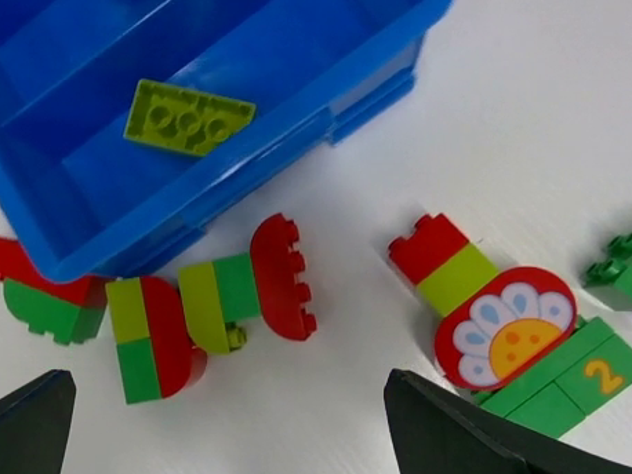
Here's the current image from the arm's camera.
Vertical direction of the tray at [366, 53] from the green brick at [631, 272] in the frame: up
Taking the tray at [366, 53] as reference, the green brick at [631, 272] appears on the right side in the photo.
